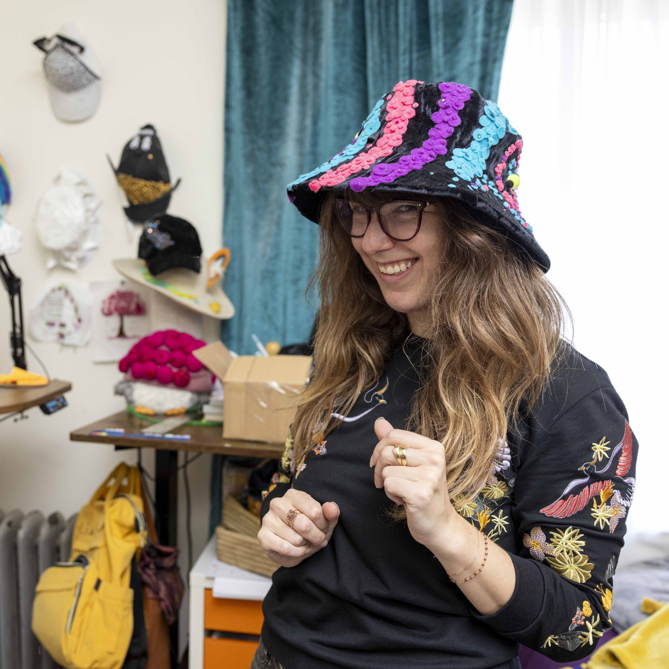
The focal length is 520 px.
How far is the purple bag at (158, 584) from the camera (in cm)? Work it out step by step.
Opposite edges: (155, 543), (168, 625)
Real size: about 26.2 cm
Size in the image = sqrt((168 - 155)^2 + (625 - 543)^2) = 83 px
Depth = focal length * real size / size in the image = 520 * 26.2 / 83 = 164.1 cm
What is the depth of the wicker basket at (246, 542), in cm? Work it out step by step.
Opposite edges: (228, 496), (270, 577)
Real size: about 27.4 cm
Size in the image = sqrt((270 - 228)^2 + (577 - 496)^2) = 91 px
Depth = focal length * real size / size in the image = 520 * 27.4 / 91 = 156.6 cm
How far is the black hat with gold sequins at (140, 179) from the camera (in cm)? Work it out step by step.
Opposite edges: (132, 137), (163, 213)
Real size: about 31.1 cm
Size in the image = sqrt((163 - 132)^2 + (213 - 137)^2) = 82 px
Depth = focal length * real size / size in the image = 520 * 31.1 / 82 = 197.2 cm
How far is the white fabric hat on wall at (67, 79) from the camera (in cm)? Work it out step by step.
Opposite edges: (61, 27), (87, 119)
Real size: about 37.2 cm
Size in the image = sqrt((87 - 61)^2 + (119 - 27)^2) = 96 px
Depth = focal length * real size / size in the image = 520 * 37.2 / 96 = 201.5 cm
